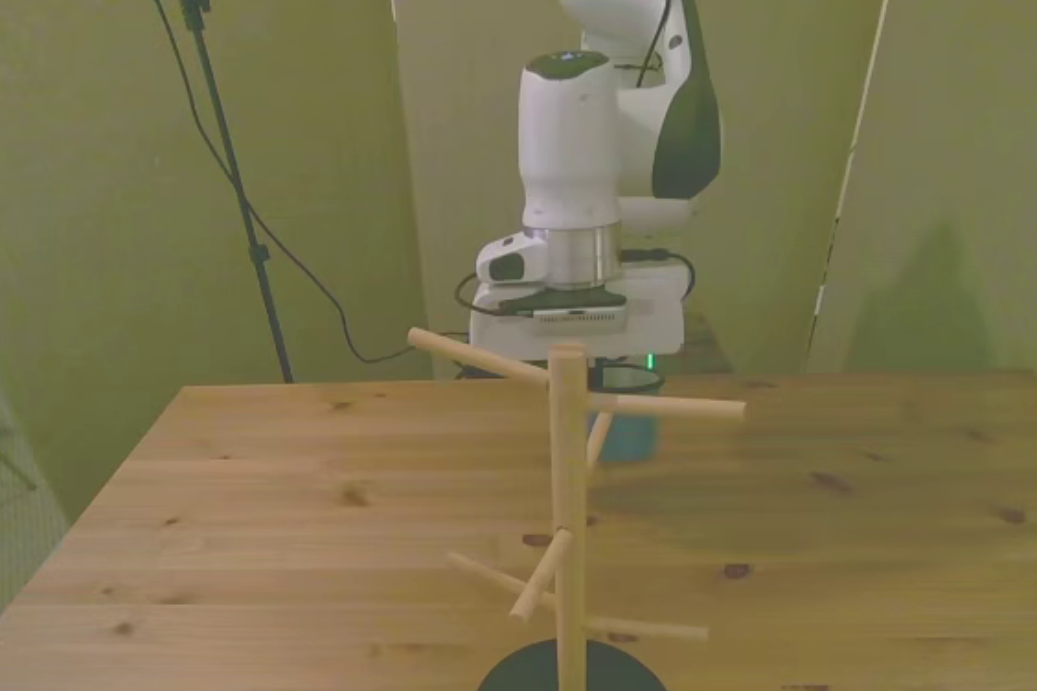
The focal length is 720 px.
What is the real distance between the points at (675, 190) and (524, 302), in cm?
17.0
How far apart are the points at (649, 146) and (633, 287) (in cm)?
12.3
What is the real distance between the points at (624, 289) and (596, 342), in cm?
5.5
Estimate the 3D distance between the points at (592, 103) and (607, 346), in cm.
20.9
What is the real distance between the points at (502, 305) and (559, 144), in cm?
15.1
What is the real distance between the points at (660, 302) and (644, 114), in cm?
16.2
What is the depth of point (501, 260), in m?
0.625
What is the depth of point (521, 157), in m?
0.602
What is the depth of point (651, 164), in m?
0.640
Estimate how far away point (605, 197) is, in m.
0.600
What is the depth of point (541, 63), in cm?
57.0
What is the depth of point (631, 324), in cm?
66.0
